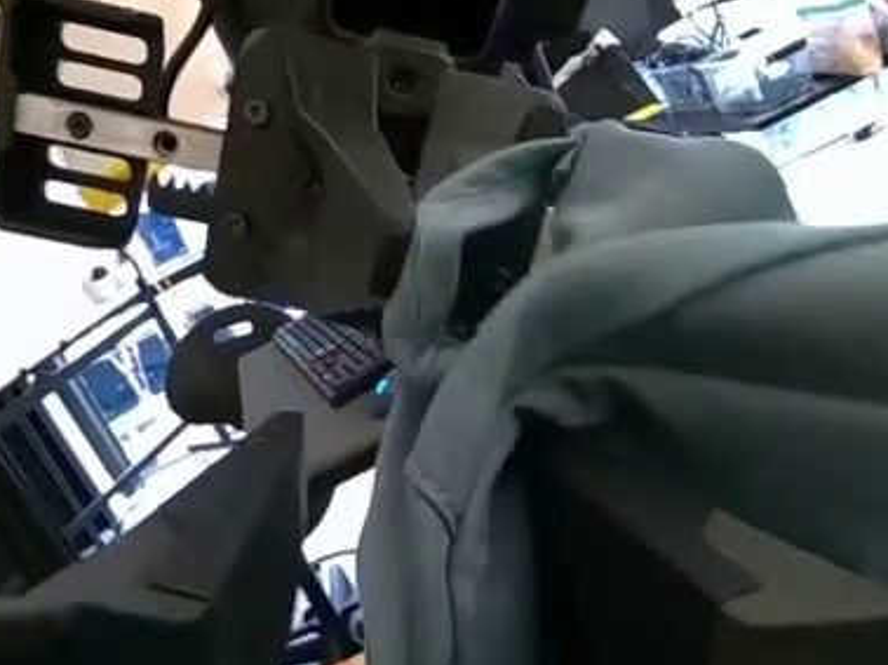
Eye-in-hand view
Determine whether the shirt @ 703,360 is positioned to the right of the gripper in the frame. yes
